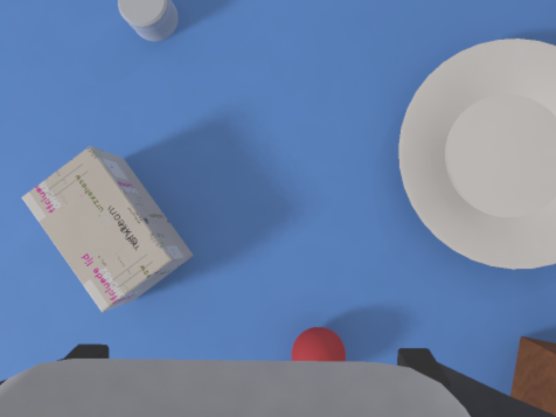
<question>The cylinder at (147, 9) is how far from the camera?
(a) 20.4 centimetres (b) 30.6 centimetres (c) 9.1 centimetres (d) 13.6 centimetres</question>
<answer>(b) 30.6 centimetres</answer>
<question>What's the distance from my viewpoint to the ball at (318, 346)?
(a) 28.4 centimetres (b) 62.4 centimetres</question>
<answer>(a) 28.4 centimetres</answer>
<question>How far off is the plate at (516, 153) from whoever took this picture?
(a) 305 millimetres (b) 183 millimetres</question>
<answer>(a) 305 millimetres</answer>
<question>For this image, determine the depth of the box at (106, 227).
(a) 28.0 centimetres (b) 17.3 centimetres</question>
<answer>(a) 28.0 centimetres</answer>
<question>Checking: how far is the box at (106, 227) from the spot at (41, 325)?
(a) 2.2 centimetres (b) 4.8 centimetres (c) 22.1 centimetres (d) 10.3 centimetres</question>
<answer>(d) 10.3 centimetres</answer>
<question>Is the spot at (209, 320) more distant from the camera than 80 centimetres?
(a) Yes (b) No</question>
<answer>(b) No</answer>
